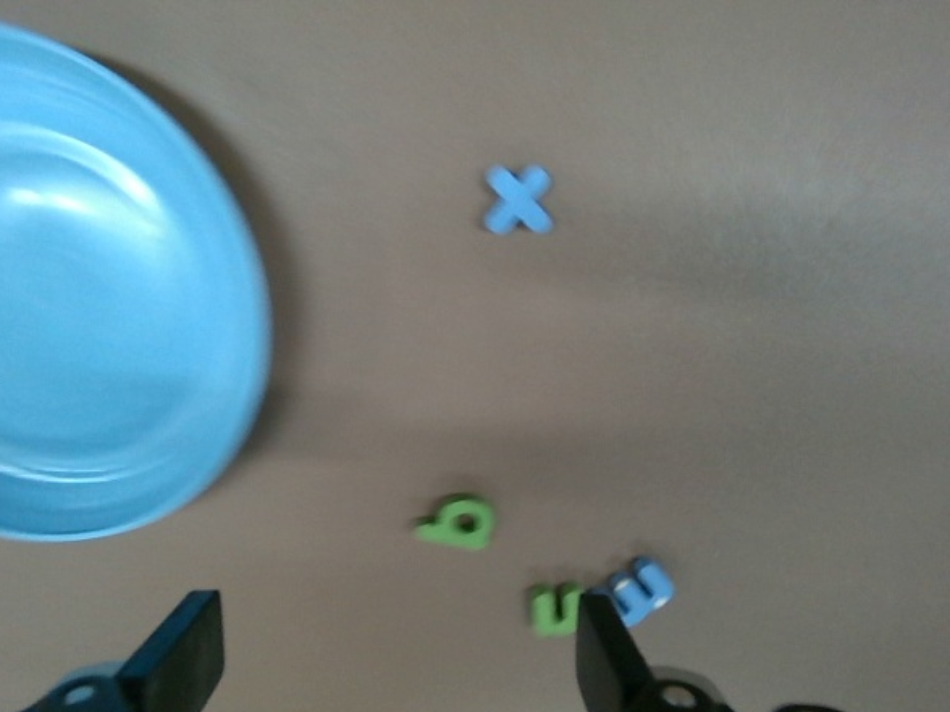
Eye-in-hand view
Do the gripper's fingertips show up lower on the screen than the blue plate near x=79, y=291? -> yes
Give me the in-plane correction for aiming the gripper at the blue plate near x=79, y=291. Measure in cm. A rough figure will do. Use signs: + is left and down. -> [14, -10]
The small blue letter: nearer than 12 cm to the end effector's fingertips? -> no
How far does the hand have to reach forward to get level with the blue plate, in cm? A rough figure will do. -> 10
